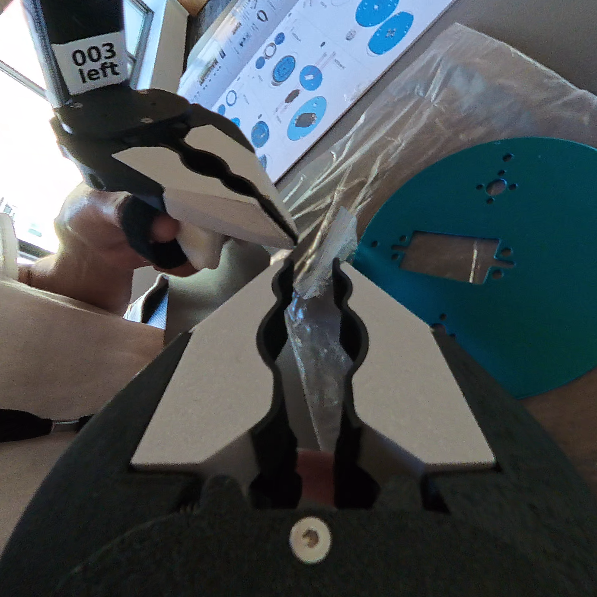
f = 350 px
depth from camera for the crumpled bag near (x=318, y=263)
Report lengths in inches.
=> ~5.9 inches
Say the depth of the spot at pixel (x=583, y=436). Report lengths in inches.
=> ~4.0 inches
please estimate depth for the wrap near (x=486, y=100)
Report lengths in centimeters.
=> ~16.9 centimeters
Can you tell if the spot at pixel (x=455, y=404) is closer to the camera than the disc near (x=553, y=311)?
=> yes
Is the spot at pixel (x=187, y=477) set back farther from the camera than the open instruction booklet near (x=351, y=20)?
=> no
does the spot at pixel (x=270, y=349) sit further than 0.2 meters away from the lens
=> no
